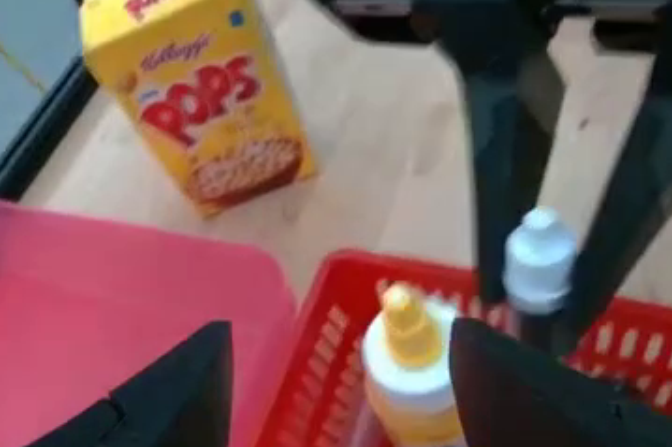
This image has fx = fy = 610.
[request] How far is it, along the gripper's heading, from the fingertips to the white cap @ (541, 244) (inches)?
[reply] 1.2in
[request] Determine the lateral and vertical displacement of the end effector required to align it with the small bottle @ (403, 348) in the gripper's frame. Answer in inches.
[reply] Right 0.7in, down 0.8in
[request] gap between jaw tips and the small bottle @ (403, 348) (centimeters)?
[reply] 4.2cm
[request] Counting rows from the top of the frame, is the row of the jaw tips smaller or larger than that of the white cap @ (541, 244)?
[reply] Larger
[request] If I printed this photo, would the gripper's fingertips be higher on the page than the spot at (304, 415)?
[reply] Yes
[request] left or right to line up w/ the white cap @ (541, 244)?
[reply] Right
